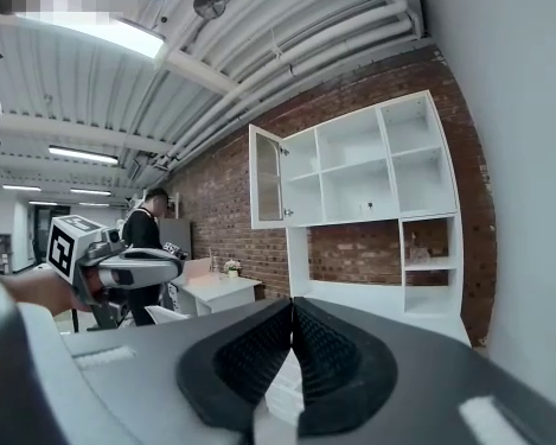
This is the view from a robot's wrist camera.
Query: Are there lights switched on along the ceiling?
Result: Yes, several ceiling lights are switched on.
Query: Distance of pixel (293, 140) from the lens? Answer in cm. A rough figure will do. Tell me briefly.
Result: It's 124 centimetres away.
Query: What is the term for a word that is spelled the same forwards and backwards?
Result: A word that is spelled the same forwards and backwards is called a palindrome.
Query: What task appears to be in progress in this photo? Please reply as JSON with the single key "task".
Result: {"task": "operating hand-held grippers near a white cabinet"}
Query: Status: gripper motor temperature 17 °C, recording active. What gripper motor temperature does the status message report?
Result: 17 °C
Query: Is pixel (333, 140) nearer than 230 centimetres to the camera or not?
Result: Yes.
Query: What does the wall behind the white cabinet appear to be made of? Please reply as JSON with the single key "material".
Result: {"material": "brick"}
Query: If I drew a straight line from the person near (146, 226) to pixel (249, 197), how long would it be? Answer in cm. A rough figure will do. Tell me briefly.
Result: Best guess: 104 centimetres.
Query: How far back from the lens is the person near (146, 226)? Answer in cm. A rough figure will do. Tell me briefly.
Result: I'd say 129 centimetres.
